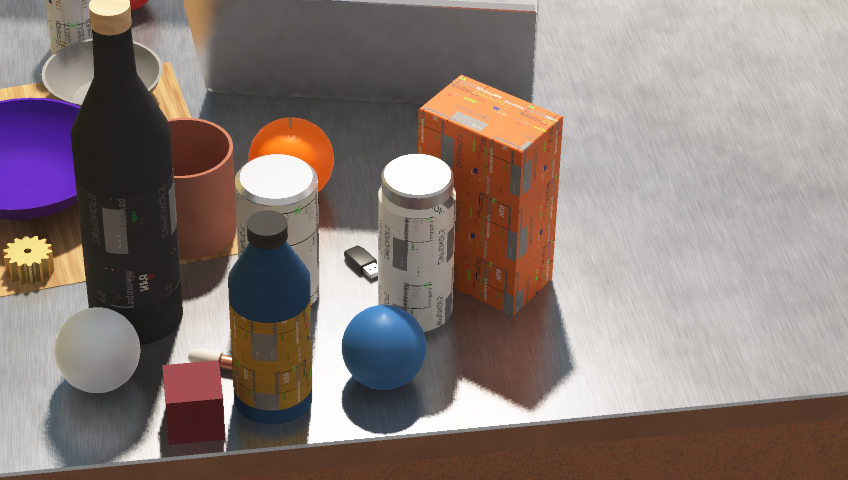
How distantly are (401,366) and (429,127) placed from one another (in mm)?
195

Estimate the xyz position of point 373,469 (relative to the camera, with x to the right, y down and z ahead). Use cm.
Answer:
(-6.4, 29.2, 280.5)

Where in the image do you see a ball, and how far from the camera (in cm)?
(97, 350), 168.8 cm

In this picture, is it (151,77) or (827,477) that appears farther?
(827,477)

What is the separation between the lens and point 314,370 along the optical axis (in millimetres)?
1756

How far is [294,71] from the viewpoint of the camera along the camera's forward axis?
2.00m

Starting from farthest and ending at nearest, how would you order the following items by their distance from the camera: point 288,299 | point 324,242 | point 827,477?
point 827,477, point 324,242, point 288,299

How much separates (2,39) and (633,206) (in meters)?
0.64

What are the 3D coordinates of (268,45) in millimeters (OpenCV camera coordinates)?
(-138, -172, 1952)

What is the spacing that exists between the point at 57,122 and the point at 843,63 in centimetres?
74.3

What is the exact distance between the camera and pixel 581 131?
6.603 ft

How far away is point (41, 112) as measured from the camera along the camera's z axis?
1.97 metres

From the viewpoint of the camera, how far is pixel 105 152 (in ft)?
5.44

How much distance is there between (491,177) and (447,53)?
0.768 feet

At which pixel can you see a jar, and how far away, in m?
[417, 238], 1.724 m

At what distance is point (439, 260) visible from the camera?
1.75 m

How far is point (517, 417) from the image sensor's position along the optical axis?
171.8cm

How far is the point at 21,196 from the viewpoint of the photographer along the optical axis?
191.7 centimetres

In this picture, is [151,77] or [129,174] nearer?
[129,174]
